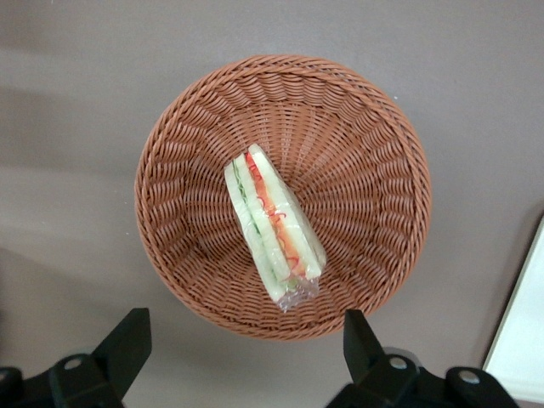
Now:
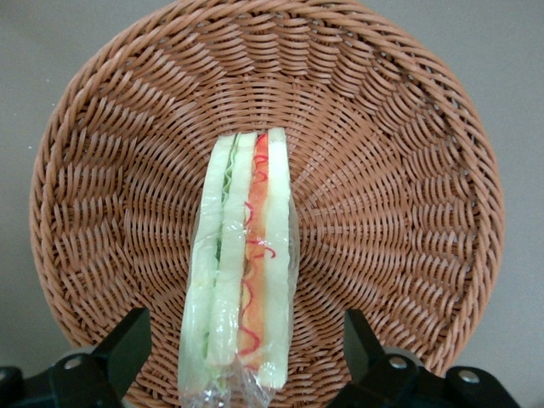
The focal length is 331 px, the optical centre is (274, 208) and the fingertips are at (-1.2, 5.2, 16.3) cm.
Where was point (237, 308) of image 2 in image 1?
[280, 250]
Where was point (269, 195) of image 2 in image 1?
[266, 185]
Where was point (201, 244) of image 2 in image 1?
[247, 230]
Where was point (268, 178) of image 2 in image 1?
[261, 176]
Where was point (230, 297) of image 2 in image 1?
[273, 246]
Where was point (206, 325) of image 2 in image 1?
[270, 266]
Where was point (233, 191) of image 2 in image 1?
[248, 194]
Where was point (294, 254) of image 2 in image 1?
[296, 209]
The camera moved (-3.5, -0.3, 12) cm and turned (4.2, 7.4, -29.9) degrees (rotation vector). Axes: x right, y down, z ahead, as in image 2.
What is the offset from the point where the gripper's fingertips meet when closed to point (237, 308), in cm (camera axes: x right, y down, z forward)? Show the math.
In image 1: (280, 250)
Lens distortion: small
With the camera's turn undone = (280, 250) rotated by (-4.2, -7.4, 29.9) degrees = (210, 261)
Parallax in y = 261 - 308 = -47 px
Pixels from centre = 261 - 208 = 53 px
Depth = (focal length · move down - pixels from centre · move ahead) / parallax = (331 · (-0.3) - 53 · 12) / (-47) = (-99.3 - 636) / (-47) = -735.3 / (-47) = 15.6 cm
Right of the camera = (x - centre x) · depth / focal length = (237 - 274) · 15.6 / 331 = -1.7 cm
Down from the camera = (y - centre y) · depth / focal length = (308 - 208) · 15.6 / 331 = 4.7 cm
Offset = (right, down, depth) - fingertips = (-1.7, 4.7, 15.6) - (-1.2, 5.2, 16.3) = (-0.5, -0.5, -0.7) cm
Between the fingers? yes
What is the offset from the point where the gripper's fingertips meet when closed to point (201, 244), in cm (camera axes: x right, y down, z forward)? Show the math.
In image 1: (247, 230)
Lens distortion: small
With the camera's turn undone = (247, 230) rotated by (-4.2, -7.4, 29.9) degrees = (191, 226)
Parallax in y = 226 - 244 = -18 px
Pixels from centre = 226 - 208 = 18 px
Depth = (focal length · move down - pixels from centre · move ahead) / parallax = (331 · (-0.3) - 18 · 12) / (-18) = (-99.3 - 216) / (-18) = -315.3 / (-18) = 17.5 cm
Right of the camera = (x - centre x) · depth / focal length = (201 - 274) · 17.5 / 331 = -3.9 cm
Down from the camera = (y - centre y) · depth / focal length = (244 - 208) · 17.5 / 331 = 1.9 cm
Offset = (right, down, depth) - fingertips = (-3.9, 1.9, 17.5) - (-1.2, 5.2, 16.3) = (-2.7, -3.3, 1.2) cm
Between the fingers? no
